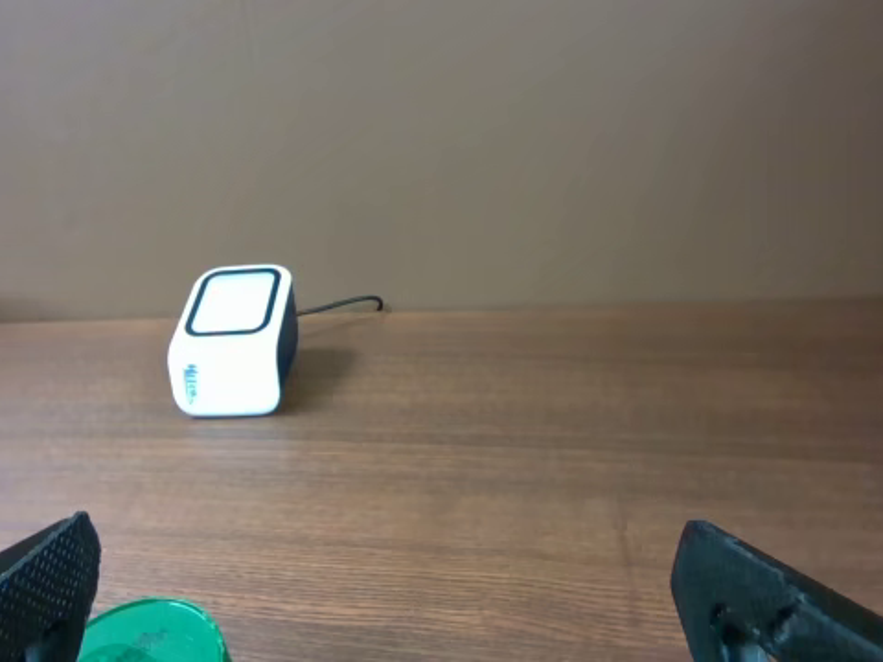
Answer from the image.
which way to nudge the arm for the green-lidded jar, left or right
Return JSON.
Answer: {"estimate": "left"}
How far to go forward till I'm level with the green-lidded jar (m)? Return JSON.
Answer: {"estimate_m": 0.073}
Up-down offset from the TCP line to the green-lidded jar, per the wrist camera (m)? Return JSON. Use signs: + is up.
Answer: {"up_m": -0.112}
